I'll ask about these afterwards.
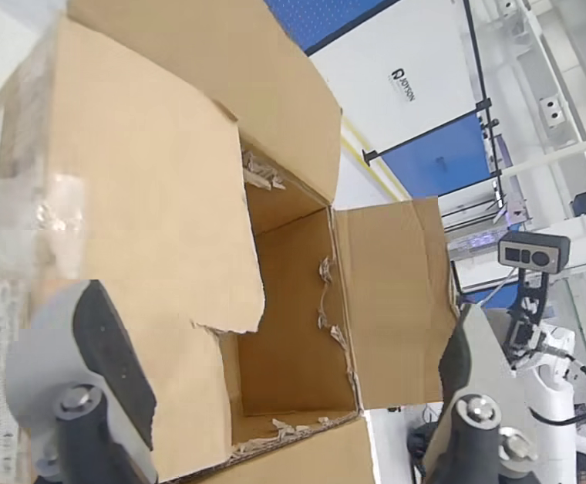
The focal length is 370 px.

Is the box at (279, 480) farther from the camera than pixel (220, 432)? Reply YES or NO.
YES
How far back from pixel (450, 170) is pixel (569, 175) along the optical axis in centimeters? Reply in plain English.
Around 131.9 centimeters, I think.
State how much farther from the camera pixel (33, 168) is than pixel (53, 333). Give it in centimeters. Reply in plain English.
Around 8.1 centimeters deeper.
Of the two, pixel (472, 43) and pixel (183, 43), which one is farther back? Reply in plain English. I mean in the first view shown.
Pixel (472, 43) is the more distant one.
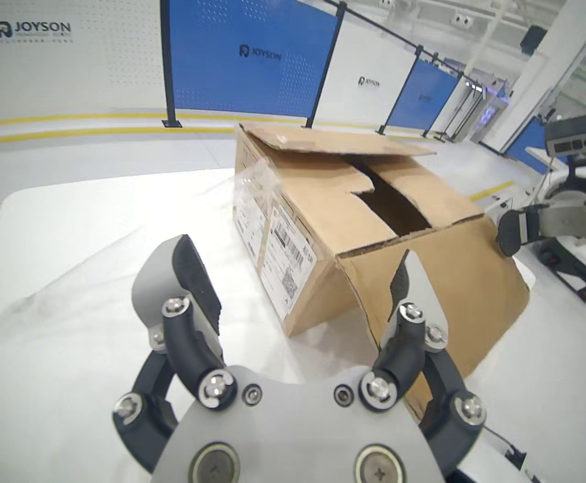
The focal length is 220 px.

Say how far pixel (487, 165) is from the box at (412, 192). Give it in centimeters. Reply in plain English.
499.4 centimeters
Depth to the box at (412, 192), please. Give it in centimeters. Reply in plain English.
Its depth is about 30.5 centimeters.
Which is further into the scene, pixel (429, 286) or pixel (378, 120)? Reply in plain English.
I think pixel (378, 120).
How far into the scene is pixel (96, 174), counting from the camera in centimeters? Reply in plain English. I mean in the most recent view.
About 121.4 centimeters.
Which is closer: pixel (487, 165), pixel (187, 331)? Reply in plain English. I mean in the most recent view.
Pixel (187, 331), it seems.
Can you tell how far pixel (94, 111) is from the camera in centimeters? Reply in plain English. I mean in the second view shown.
Its depth is about 152.9 centimeters.
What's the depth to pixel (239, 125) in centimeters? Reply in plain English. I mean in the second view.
Looks like 28.4 centimeters.
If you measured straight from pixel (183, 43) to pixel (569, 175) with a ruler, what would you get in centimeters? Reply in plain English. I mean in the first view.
Close to 642.4 centimeters.
